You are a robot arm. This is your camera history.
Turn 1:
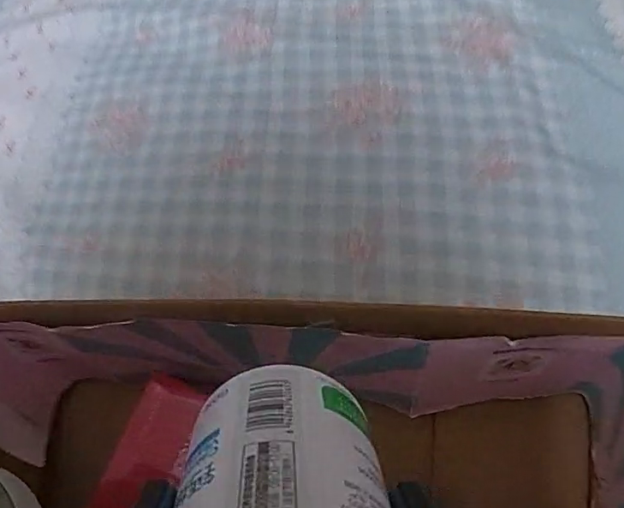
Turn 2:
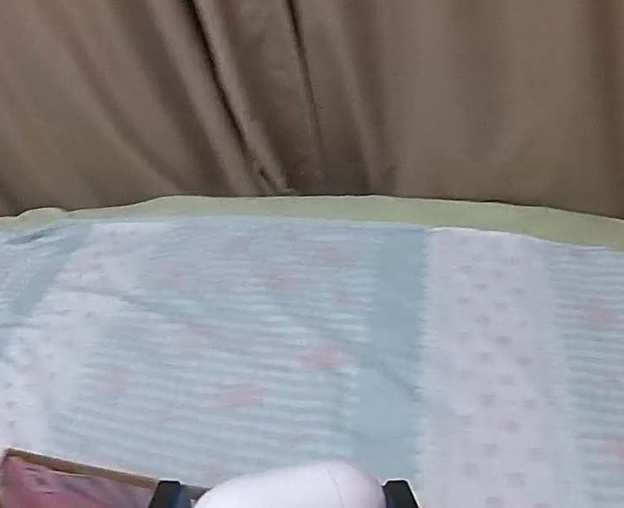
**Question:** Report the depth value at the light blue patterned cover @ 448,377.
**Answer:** 55.3 cm, roughly.

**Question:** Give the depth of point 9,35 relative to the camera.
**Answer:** The camera is 86.6 cm from point 9,35.

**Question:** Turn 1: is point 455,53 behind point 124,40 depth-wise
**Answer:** No

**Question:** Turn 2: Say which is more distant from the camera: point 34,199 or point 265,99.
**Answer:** Point 34,199 is the farther one.

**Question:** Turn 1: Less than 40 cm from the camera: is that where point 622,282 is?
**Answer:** Yes

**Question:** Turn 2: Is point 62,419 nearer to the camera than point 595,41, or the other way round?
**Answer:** Point 62,419 is nearer the lens.

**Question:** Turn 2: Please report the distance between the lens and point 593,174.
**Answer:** The depth is 78.2 cm.

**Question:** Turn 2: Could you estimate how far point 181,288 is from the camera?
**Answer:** Looks like 74.3 cm.

